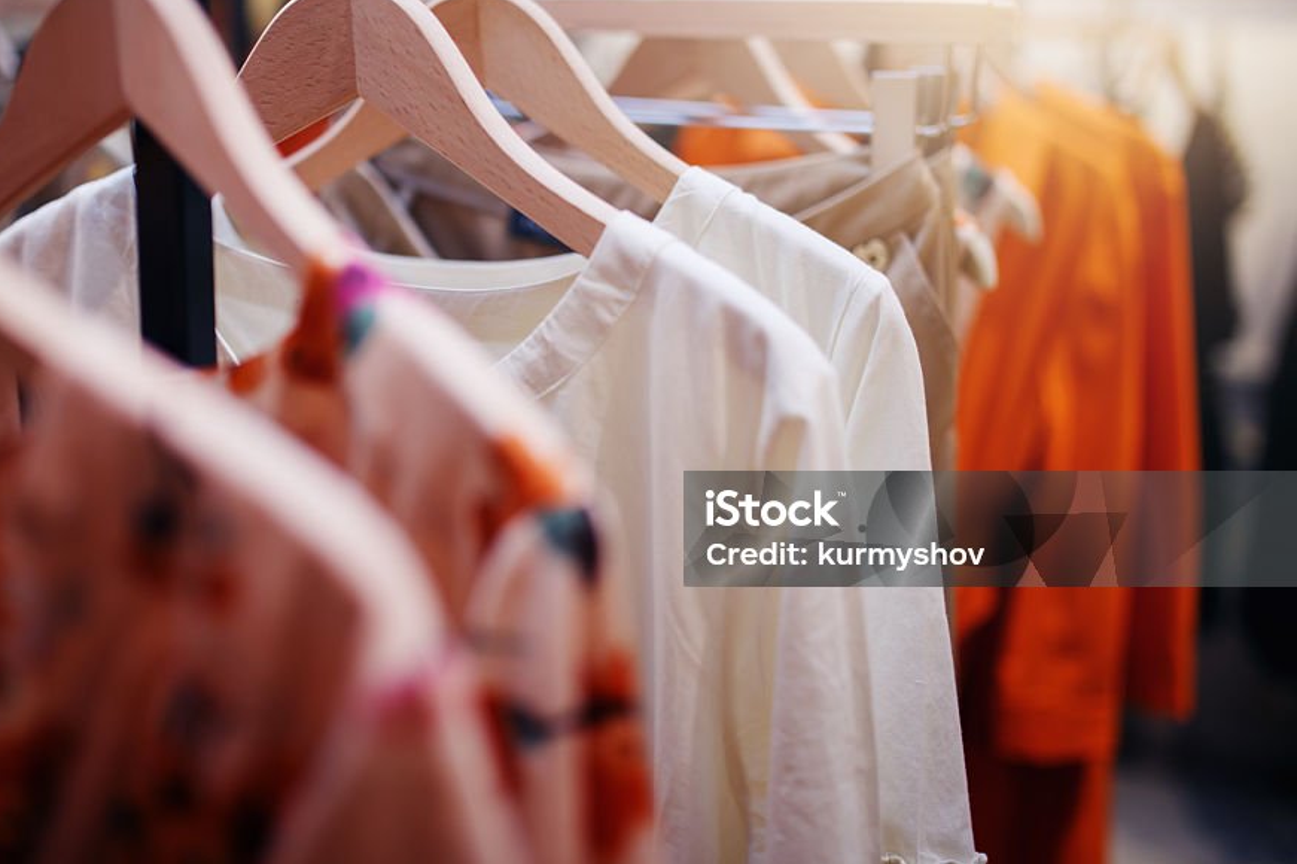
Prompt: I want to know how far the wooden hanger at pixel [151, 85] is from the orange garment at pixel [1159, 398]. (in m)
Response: It comes to 1.447 metres.

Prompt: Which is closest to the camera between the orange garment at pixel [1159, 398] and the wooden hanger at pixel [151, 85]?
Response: the wooden hanger

